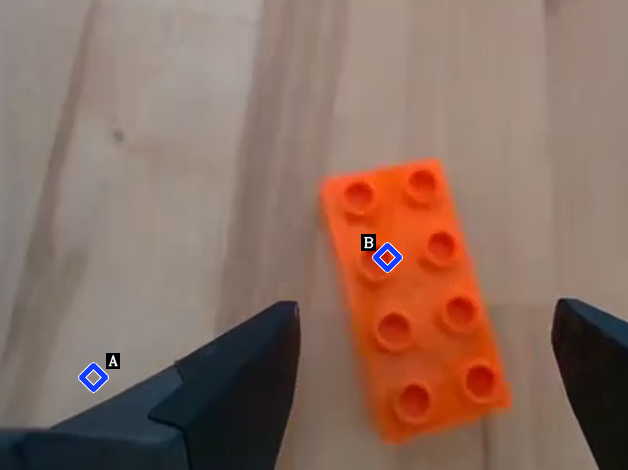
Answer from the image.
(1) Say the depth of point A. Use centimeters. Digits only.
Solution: 12.5
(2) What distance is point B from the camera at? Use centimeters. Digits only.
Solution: 11.3
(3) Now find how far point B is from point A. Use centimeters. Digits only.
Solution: 7.4
